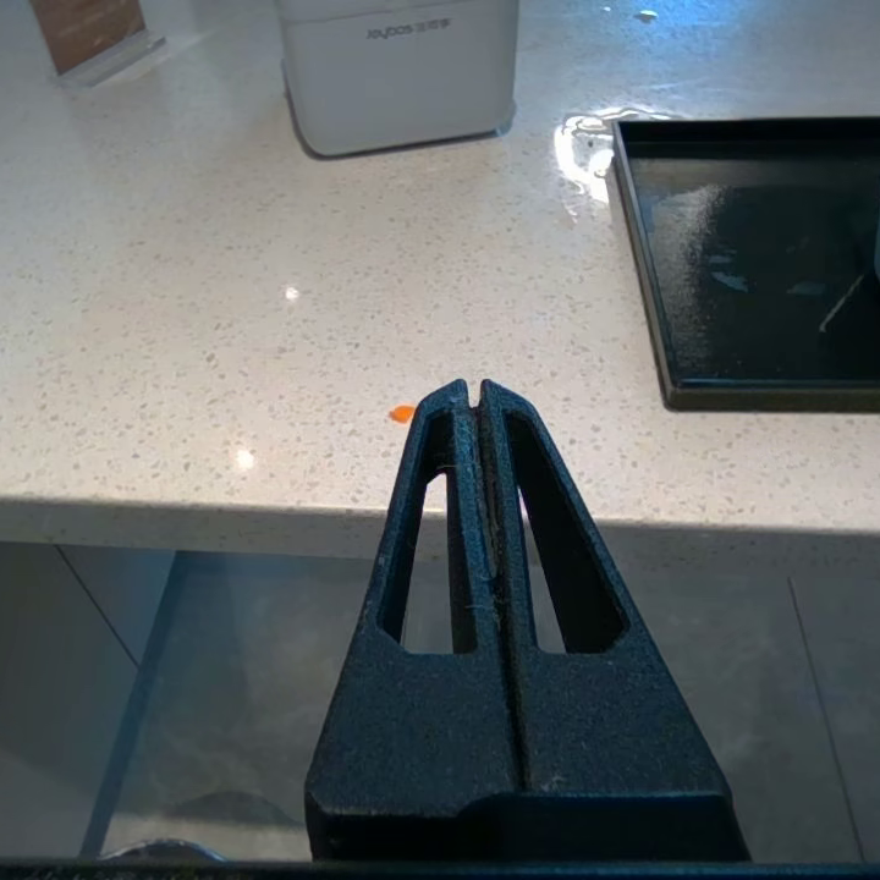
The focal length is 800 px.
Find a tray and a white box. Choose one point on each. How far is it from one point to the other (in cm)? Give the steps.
Tray: pixel (781, 331), depth ~ 39.6 cm
White box: pixel (396, 62), depth ~ 47.8 cm
Gap in the image plane ~ 26.0 cm
Depth gap = 47.8 - 39.6 = 8.2 cm
Distance = sqrt(gap in the image plane**2 + depth gap**2) = sqrt(26.0**2 + 8.2**2) = 27.3 cm
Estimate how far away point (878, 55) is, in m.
0.60
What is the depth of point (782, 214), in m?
0.46
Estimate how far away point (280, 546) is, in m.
0.36
